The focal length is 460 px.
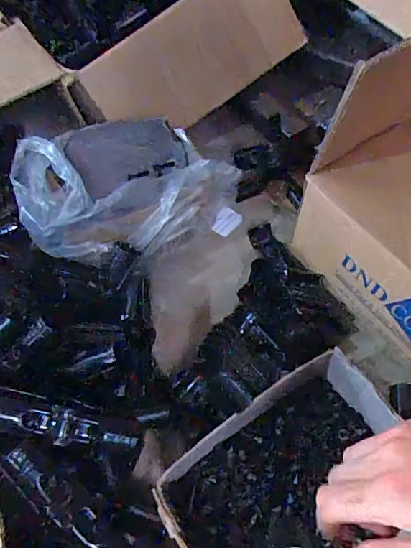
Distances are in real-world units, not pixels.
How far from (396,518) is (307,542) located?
0.167 metres

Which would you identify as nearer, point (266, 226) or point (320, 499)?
point (320, 499)

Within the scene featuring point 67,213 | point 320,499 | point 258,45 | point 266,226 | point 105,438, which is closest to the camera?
point 320,499

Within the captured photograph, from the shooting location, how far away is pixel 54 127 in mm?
634

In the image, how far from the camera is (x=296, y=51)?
2.277 feet

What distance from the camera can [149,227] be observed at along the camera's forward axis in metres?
0.529

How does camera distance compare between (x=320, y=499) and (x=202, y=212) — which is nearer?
(x=320, y=499)

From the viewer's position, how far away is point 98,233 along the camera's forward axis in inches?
20.48

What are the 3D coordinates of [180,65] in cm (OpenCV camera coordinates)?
(-3.7, -30.8, 69.4)

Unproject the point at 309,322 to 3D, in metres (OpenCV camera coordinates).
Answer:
(0.118, 0.055, 0.527)

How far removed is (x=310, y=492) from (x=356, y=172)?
12.48 inches

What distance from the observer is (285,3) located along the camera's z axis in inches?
25.74

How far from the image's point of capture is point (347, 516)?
27.4cm

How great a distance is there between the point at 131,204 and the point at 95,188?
6.58 inches

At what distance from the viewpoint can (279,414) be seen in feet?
1.494

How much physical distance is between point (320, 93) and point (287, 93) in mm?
53

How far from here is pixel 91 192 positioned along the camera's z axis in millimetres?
662

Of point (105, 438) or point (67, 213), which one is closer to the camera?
point (105, 438)

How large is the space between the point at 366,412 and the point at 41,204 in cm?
39.7

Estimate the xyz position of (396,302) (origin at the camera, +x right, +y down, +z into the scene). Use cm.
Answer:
(18.5, 2.8, 44.8)

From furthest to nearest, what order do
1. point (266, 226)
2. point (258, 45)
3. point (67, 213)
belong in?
point (258, 45) > point (266, 226) > point (67, 213)

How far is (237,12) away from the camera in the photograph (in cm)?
64.6

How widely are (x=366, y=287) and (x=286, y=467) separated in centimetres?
19.3
